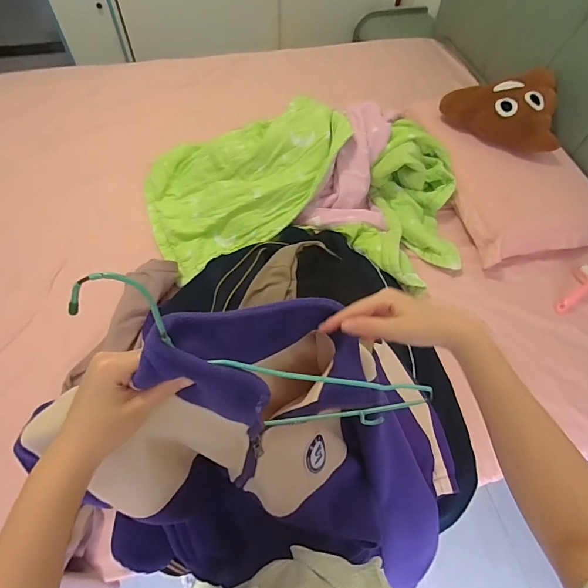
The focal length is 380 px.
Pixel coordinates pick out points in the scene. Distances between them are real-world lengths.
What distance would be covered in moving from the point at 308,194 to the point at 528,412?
2.740ft

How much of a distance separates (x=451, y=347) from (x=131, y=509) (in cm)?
39.4

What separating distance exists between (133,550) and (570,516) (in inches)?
25.99

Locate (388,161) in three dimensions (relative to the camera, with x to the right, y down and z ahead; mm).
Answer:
(270, -379, 1101)

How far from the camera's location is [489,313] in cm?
100.5

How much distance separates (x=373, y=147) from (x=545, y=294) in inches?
24.30

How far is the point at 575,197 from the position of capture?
112.4cm

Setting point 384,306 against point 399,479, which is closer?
point 384,306

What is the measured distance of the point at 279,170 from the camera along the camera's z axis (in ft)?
3.566

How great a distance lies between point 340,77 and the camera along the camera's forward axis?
1635mm

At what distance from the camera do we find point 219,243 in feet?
3.586

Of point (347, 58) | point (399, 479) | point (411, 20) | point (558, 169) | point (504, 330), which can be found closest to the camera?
point (399, 479)

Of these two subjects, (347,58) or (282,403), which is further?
(347,58)

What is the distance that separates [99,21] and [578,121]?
7.797ft

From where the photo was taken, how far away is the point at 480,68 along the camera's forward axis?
1.628 metres

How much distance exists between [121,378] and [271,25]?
2676 mm

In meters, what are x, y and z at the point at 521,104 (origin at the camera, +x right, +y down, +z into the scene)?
(0.684, -0.569, 1.155)

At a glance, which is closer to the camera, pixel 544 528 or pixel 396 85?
pixel 544 528

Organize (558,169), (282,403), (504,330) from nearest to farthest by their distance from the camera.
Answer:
(282,403) < (504,330) < (558,169)

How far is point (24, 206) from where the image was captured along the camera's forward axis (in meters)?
1.112

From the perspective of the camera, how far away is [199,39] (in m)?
2.424

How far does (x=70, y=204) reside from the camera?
113.2 centimetres

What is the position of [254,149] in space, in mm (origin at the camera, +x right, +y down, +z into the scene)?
(-111, -409, 1090)
